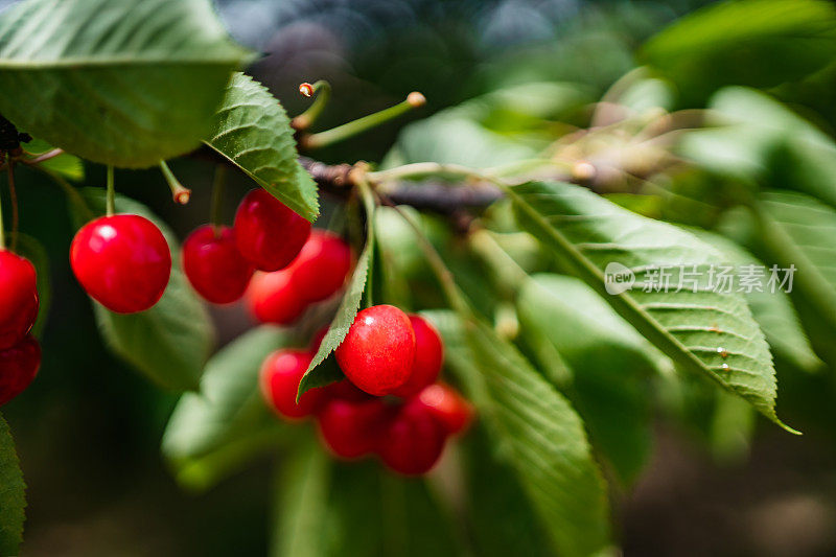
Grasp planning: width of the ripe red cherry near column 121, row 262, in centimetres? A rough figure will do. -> 2 cm
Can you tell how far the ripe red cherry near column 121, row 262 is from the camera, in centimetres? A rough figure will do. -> 14 cm
